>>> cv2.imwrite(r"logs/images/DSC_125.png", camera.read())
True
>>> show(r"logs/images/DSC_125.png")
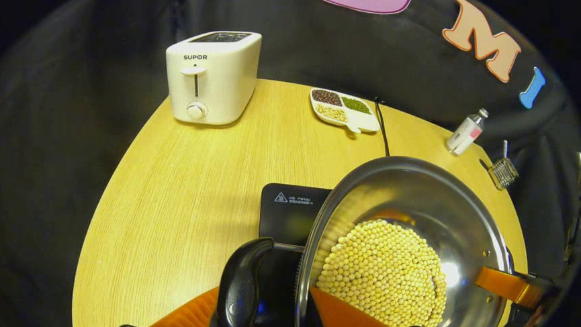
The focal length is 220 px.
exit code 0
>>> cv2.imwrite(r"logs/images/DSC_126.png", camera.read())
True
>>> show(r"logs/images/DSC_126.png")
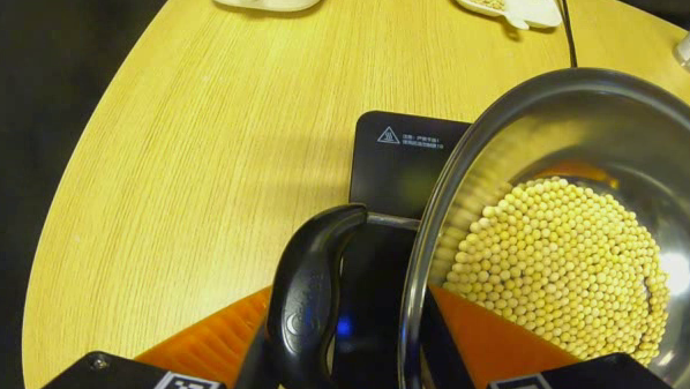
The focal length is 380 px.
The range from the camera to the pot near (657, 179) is 0.193 metres.
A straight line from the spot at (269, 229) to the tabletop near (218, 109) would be 0.118 metres long.
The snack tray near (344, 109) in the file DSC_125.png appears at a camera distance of 0.478 metres.
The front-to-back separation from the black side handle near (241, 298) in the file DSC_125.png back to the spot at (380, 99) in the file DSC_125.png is 0.536 metres.
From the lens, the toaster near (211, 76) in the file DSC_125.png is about 0.274 metres away.
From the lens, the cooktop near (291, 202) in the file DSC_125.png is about 0.218 metres away.
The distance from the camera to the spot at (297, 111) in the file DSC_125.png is 0.455 metres.
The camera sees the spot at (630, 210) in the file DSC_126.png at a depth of 0.209 metres.
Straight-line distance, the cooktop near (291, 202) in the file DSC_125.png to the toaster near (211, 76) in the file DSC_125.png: 0.227 metres.
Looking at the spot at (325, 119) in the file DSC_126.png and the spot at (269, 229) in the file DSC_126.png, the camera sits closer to the spot at (269, 229) in the file DSC_126.png.
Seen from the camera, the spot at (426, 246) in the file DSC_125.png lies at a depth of 0.207 metres.
